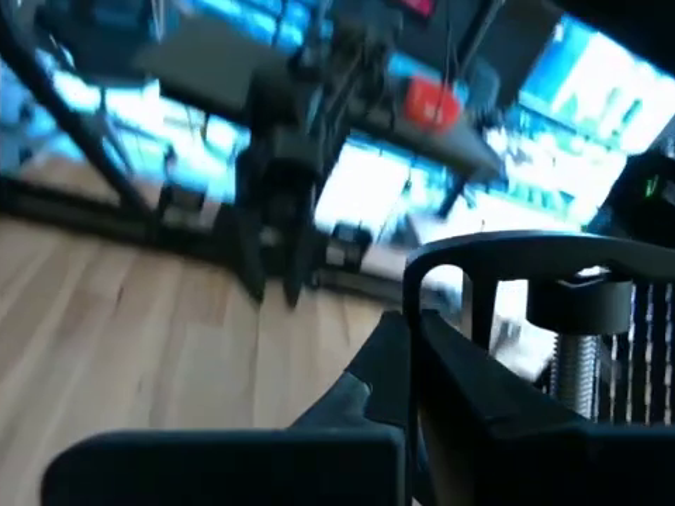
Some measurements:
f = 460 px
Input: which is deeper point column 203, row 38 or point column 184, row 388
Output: point column 203, row 38
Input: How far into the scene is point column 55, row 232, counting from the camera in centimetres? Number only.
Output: 61.0
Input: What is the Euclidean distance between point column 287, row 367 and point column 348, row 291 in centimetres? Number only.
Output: 19.9
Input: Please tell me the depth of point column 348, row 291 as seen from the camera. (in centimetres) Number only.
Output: 73.5
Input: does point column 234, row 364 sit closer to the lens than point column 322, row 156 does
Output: no
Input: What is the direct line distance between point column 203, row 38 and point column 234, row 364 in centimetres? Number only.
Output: 90.7
